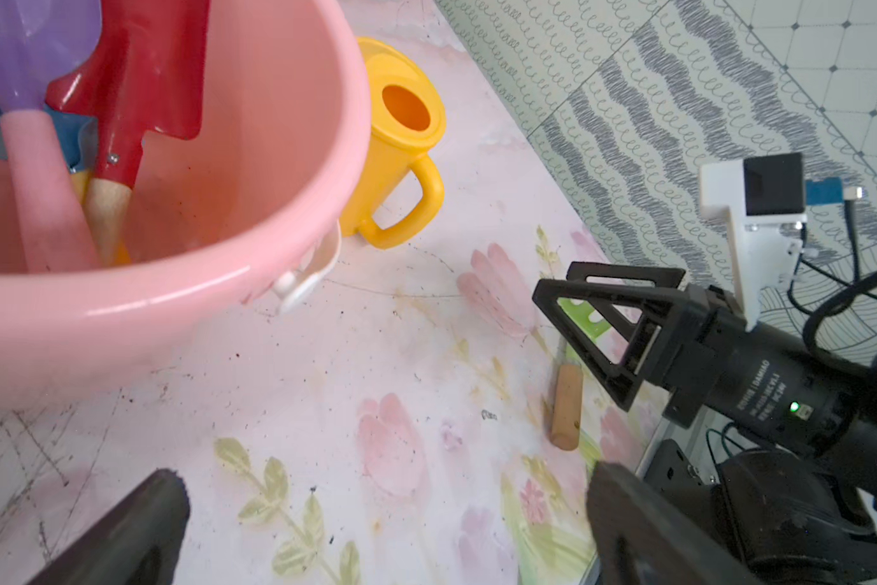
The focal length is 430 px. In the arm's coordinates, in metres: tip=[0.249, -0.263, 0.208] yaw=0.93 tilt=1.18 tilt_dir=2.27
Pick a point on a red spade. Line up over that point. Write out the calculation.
Red spade: at (138, 84)
Going straight down, the gripper lands at: (214, 554)
Error right in the picture ≈ -0.099 m
Error up in the picture ≈ 0.167 m
Picture right, in the arm's axes = (cos(yaw), sin(yaw)) = (cos(0.93), sin(0.93)) = (0.598, 0.802)
Picture up, in the arm's axes = (-sin(yaw), cos(yaw)) = (-0.802, 0.598)
Move = error right * picture right + error up * picture up = -0.099 * (0.598, 0.802) + 0.167 * (-0.802, 0.598) = (-0.193, 0.020) m
New position = tip + move = (0.249, -0.263) + (-0.193, 0.020) = (0.056, -0.243) m
Distance to move = sqrt((-0.193)^2 + 0.020^2) = 0.194 m
Lined up before the move (within 0.02 m)? 0.194 >= 0.02, so no
